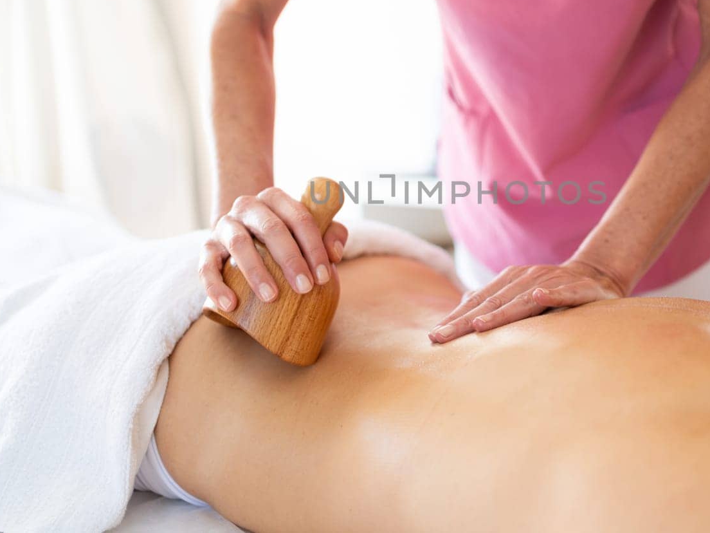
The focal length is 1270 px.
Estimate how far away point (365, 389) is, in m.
1.053
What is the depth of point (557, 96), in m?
1.378
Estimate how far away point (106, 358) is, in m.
1.120
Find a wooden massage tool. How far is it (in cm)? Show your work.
Location: (289, 308)
Edges: (267, 347), (330, 180)
Size in the image = √((330 − 267)² + (347 − 180)²) = 178 px
Real size ≈ 15.0 cm
Depth = focal length × real size ÷ size in the image = 1270 × 15.0 ÷ 178 = 107.0 cm
